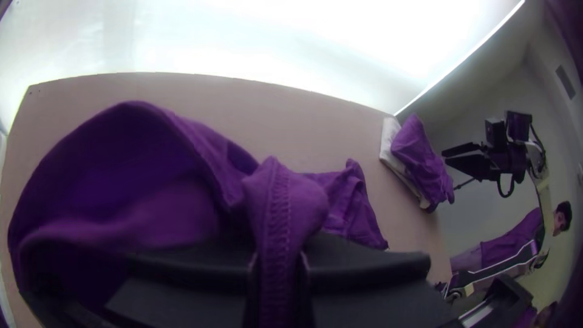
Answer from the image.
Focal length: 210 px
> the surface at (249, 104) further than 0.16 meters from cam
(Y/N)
Y.
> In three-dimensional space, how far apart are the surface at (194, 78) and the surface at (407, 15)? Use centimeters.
67.4 centimeters.
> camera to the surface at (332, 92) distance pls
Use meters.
0.761 meters.
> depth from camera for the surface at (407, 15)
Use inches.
17.5 inches.
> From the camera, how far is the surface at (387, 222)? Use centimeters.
45.1 centimeters.
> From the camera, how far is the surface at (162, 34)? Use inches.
14.1 inches.
